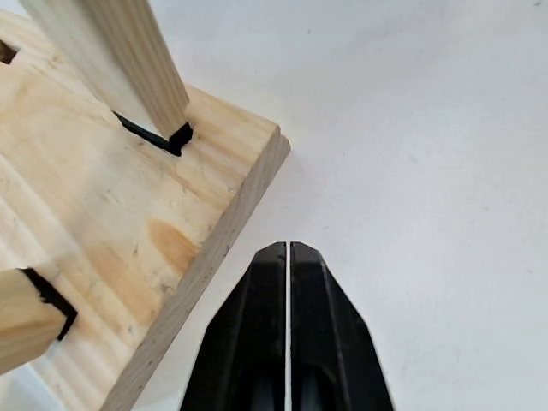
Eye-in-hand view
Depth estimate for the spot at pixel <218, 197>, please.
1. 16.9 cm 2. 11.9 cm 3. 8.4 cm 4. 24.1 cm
2
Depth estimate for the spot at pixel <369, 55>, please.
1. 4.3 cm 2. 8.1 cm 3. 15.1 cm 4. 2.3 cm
3
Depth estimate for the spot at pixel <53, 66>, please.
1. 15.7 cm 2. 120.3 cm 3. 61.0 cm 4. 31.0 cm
1
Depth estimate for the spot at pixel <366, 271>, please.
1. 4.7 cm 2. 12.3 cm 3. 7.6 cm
2
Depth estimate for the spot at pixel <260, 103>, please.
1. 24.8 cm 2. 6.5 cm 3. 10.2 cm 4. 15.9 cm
4
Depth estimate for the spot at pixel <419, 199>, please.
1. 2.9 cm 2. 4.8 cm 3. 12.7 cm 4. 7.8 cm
3
